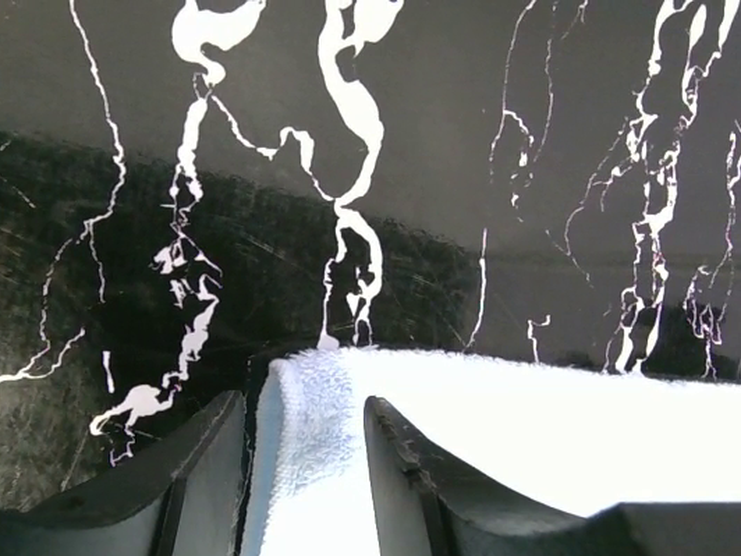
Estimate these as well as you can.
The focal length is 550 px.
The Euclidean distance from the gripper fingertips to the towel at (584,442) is 4.6 inches.
